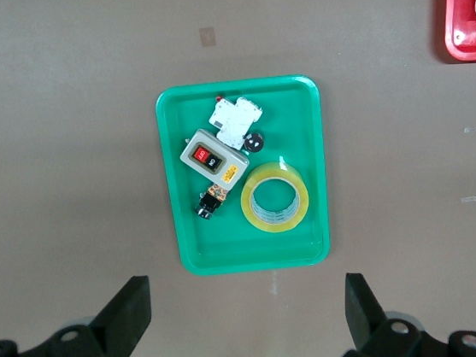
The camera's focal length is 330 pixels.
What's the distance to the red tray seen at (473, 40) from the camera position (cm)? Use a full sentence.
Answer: The camera is separated from the red tray seen at (473, 40) by 53.8 cm.
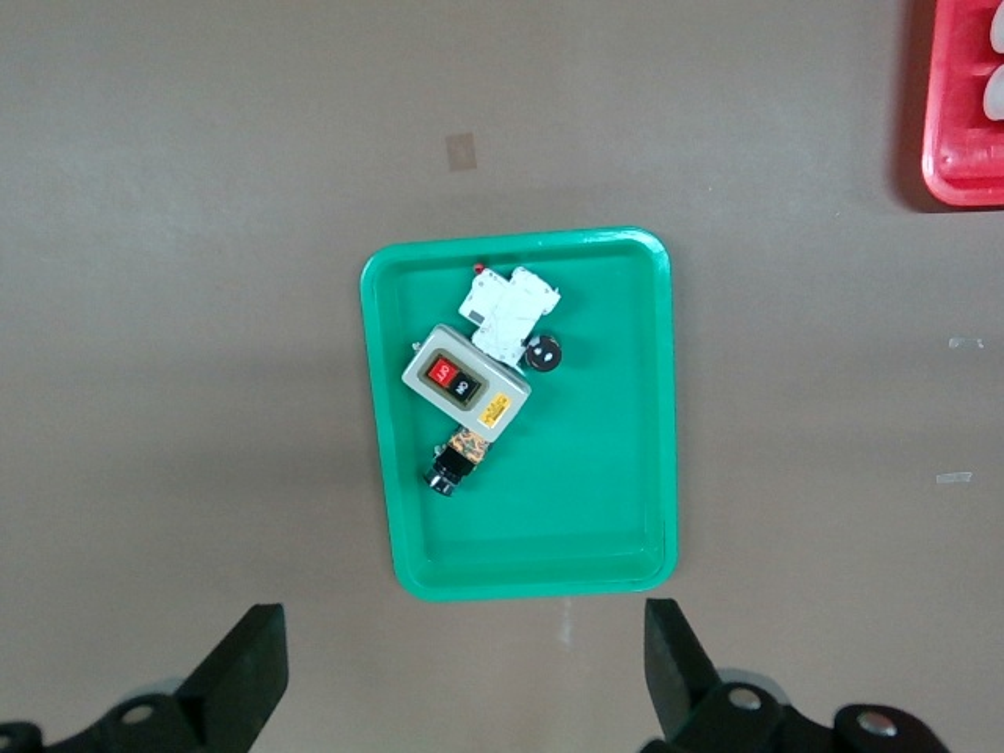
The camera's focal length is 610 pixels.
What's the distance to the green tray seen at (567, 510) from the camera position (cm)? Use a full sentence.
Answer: The camera is separated from the green tray seen at (567, 510) by 57.9 cm.
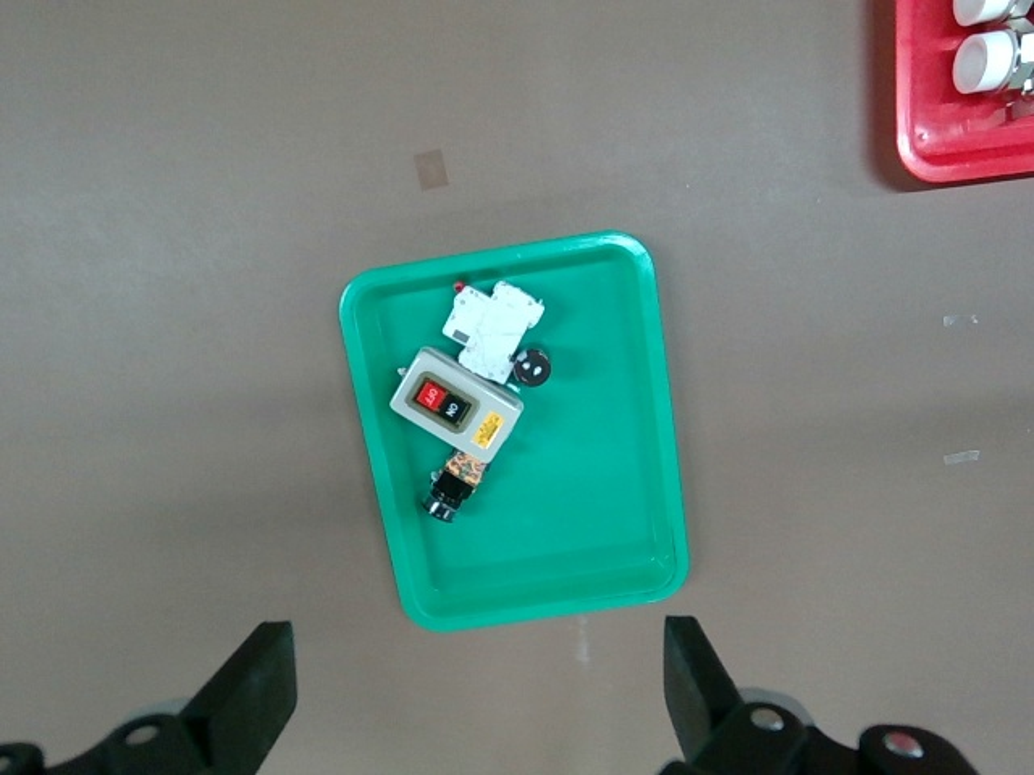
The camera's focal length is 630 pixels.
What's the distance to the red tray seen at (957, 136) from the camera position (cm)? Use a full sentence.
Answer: The camera is separated from the red tray seen at (957, 136) by 51.3 cm.
